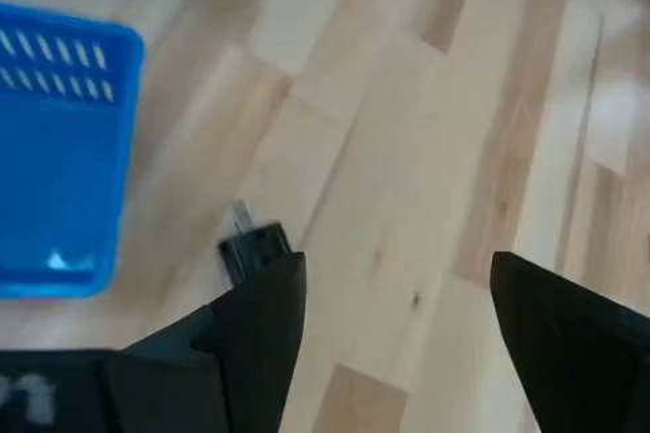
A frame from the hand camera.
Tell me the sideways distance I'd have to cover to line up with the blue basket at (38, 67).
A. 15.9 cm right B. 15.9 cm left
B
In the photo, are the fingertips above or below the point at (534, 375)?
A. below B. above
B
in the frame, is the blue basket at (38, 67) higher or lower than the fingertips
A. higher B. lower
A
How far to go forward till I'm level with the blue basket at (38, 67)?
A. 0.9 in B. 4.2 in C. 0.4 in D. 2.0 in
B
